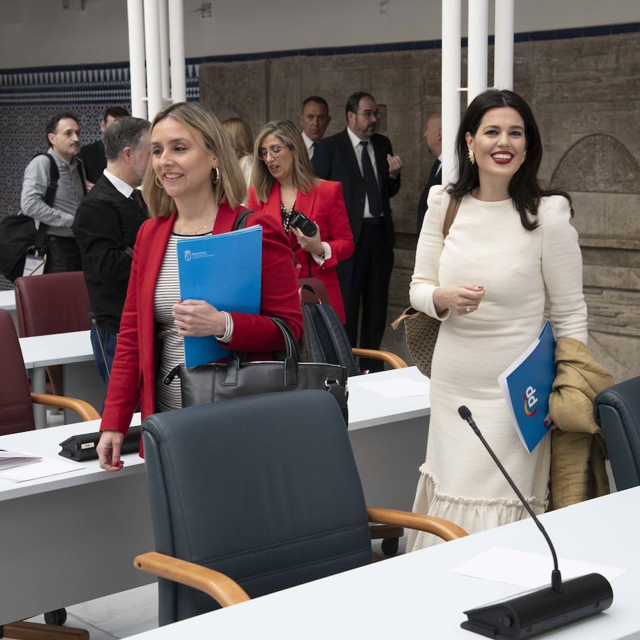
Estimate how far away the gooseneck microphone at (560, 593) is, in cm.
187.1
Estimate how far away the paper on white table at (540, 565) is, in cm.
216.4
